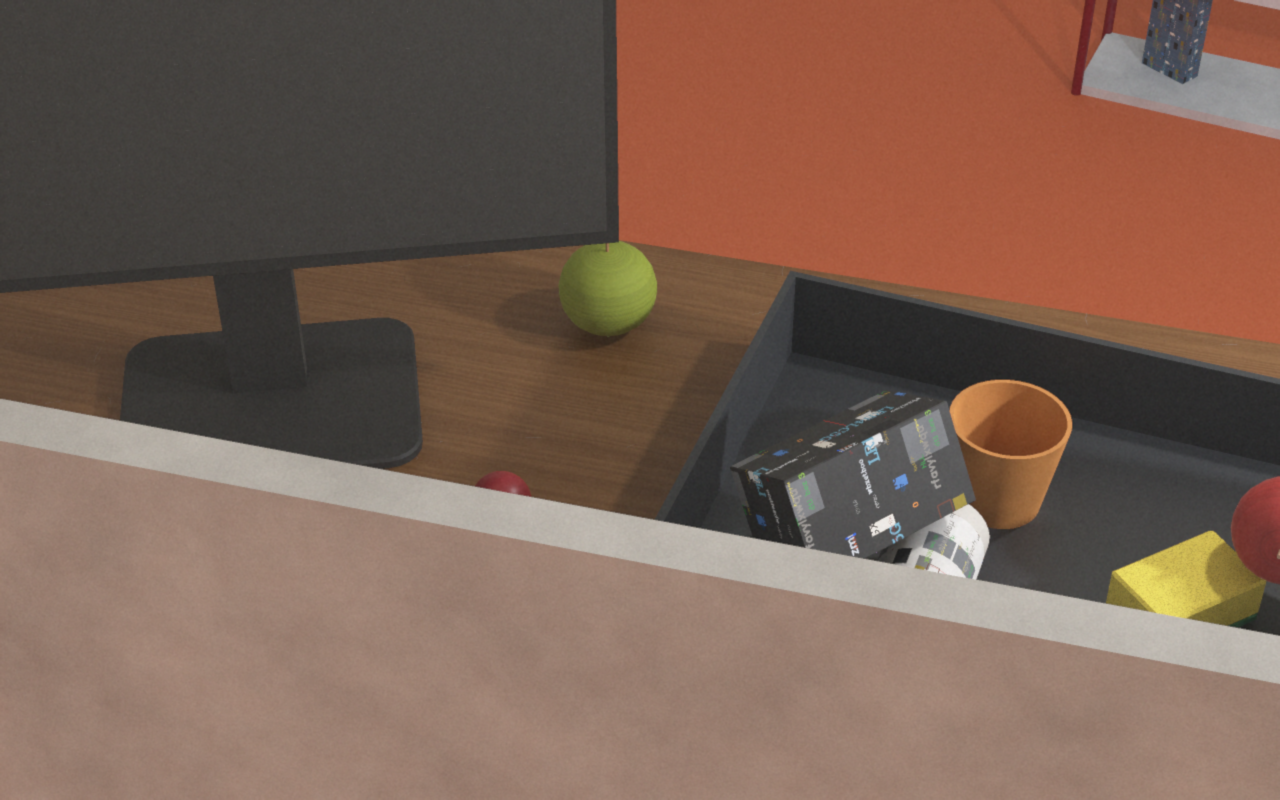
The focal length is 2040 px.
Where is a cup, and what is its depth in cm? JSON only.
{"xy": [1010, 432], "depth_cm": 144.2}
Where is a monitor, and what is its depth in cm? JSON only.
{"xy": [295, 181], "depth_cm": 140.1}
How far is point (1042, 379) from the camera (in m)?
1.50
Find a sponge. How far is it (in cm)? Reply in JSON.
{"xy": [1191, 583], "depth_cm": 132.7}
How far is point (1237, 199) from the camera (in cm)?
308.5
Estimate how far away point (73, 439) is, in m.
0.69
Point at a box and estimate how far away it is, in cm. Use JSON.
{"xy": [857, 477], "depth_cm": 127.5}
